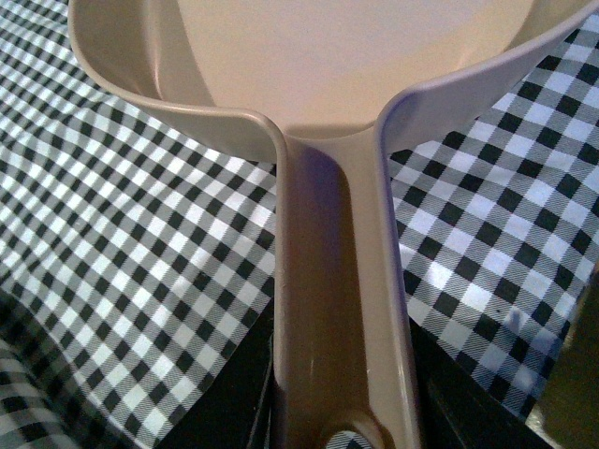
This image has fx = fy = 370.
Euclidean the dustpan handle @ <333, 281>–pixel <507, 68> ... 0.068 metres
camera distance pixel <413, 154> minus pixel <526, 360> ... 0.033 metres
distance between pixel <315, 408> and pixel <96, 102> ... 0.322 metres
more distant of the dustpan handle @ <333, 281> / pixel <556, 368> ... pixel <556, 368>
camera depth of pixel <96, 102> ... 0.310 metres
pixel <413, 154> ↔ pixel <556, 368> distance ... 0.129 metres
pixel <526, 360> distance from pixel <496, 23> ... 0.155 metres
pixel <496, 23> depth from viewpoint ... 0.158 metres
